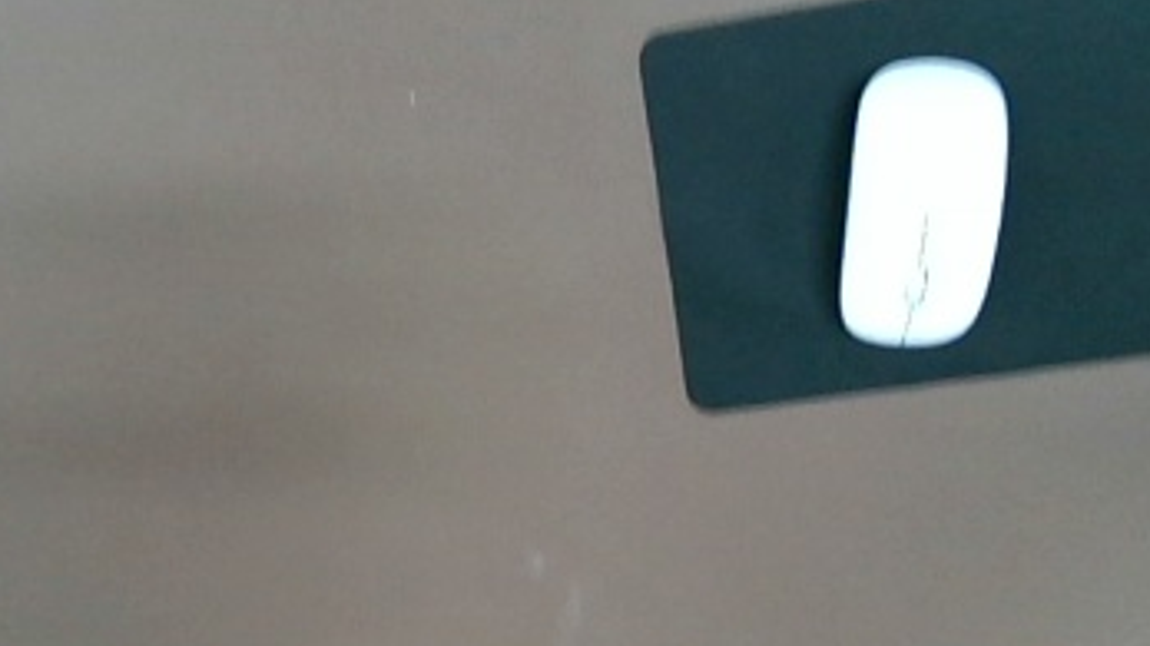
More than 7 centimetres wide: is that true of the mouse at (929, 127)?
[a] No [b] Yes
[a] No
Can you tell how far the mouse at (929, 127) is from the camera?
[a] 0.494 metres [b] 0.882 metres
[a] 0.494 metres
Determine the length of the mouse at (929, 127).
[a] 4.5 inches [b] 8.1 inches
[a] 4.5 inches
